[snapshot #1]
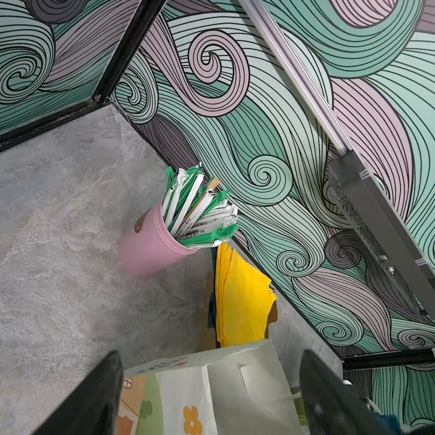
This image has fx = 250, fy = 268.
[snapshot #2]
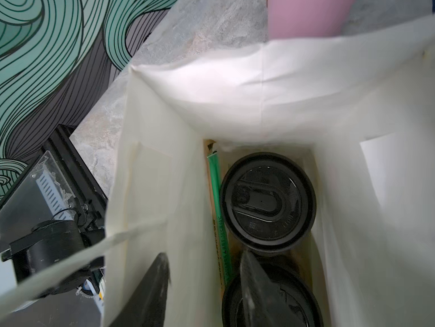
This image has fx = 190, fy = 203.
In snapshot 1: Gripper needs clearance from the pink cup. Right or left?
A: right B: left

A

